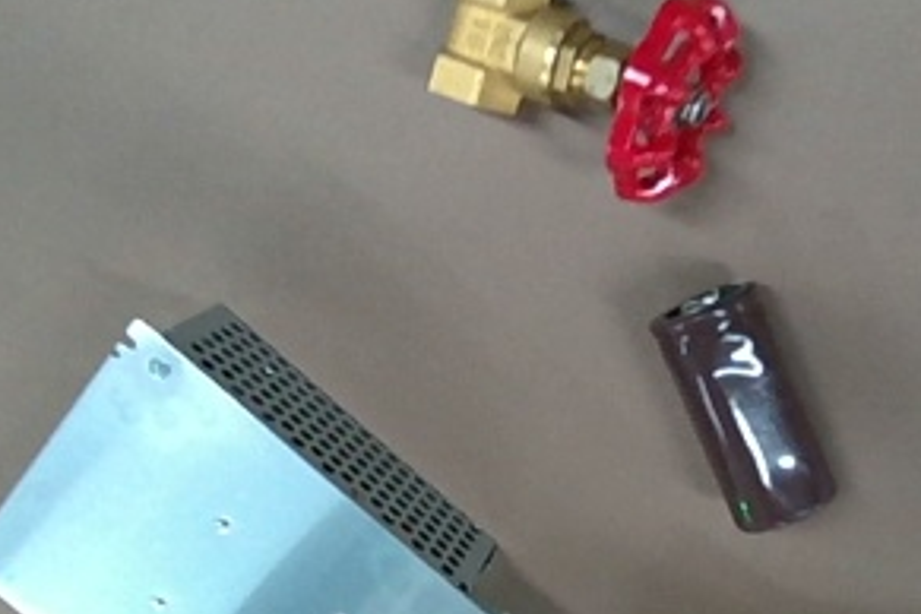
Of the two objects, the perforated grey metal box at x=251, y=571 and the dark electrolytic capacitor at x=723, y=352, the one with the shorter real length is the dark electrolytic capacitor.
For the dark electrolytic capacitor to get to the red-handled brass valve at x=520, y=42, it must be dragged across the image to the left.
In this photo, the way the perforated grey metal box at x=251, y=571 must go, left or right, to reach the red-handled brass valve is right.
